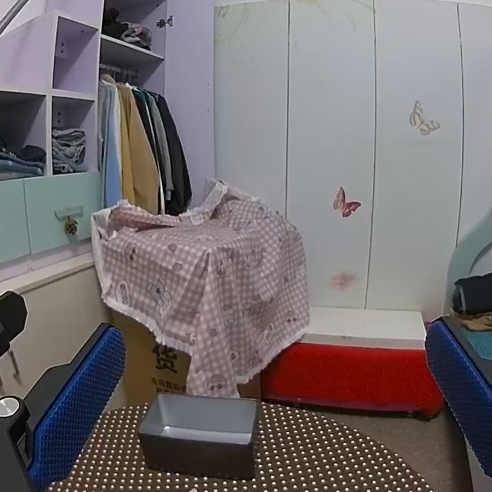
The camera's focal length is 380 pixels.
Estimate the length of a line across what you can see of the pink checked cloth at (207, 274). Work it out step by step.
Actual size ≈ 71.0 cm
Edges: (152, 214), (279, 351)
Size in the image = √((279 − 152)² + (351 − 214)²) = 187 px
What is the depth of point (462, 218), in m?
1.528
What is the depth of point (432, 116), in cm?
149.8
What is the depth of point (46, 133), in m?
1.070
